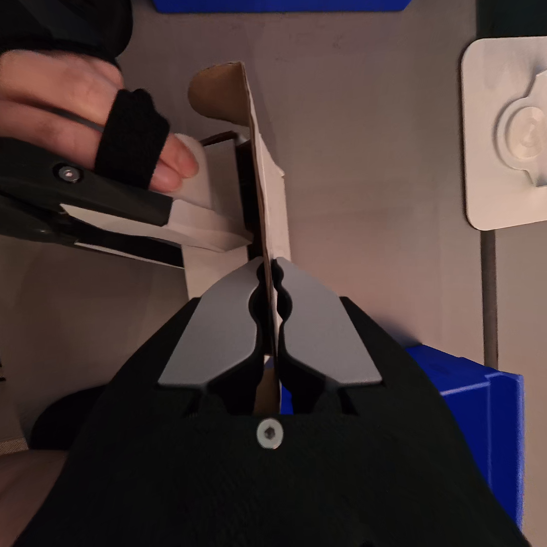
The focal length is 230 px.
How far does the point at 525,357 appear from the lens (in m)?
0.343

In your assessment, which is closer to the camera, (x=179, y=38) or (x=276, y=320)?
(x=276, y=320)

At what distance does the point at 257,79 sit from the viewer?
9.63 inches

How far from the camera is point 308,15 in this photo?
9.64 inches

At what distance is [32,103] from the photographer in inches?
3.86

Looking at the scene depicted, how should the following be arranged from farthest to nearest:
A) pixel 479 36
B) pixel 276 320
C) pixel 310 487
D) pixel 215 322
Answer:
pixel 479 36 → pixel 276 320 → pixel 215 322 → pixel 310 487

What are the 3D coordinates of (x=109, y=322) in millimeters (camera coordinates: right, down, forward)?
(-177, 53, 248)

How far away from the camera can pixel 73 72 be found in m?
0.094

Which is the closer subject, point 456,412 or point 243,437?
point 243,437

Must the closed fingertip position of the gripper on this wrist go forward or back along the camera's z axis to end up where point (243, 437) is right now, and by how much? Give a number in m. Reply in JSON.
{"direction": "back", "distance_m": 0.096}

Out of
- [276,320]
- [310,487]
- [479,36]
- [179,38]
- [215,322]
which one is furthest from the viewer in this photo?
[479,36]

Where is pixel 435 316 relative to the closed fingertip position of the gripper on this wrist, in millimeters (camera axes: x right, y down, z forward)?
(221, 64, 166)

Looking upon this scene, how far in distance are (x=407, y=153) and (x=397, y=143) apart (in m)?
0.018

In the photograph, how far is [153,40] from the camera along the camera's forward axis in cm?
22.6

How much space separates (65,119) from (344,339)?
143 mm

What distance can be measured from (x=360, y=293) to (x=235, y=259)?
0.194m

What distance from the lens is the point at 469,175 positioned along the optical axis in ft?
0.955

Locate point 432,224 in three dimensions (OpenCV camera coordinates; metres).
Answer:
(0.204, -0.063, 0.295)

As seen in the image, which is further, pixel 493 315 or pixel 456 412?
pixel 493 315

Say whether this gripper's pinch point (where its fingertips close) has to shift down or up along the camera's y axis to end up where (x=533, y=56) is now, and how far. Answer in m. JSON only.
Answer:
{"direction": "up", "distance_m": 0.263}

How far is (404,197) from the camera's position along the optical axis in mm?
285

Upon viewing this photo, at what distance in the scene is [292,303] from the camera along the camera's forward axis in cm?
9.4

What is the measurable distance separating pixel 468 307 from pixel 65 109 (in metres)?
0.438

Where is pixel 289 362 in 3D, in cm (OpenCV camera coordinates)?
(0.5, 2.7, 7.0)

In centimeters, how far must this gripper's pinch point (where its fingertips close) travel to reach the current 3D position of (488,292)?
35.0

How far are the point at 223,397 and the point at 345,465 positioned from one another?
3.7 cm

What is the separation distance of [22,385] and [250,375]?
31.9 centimetres
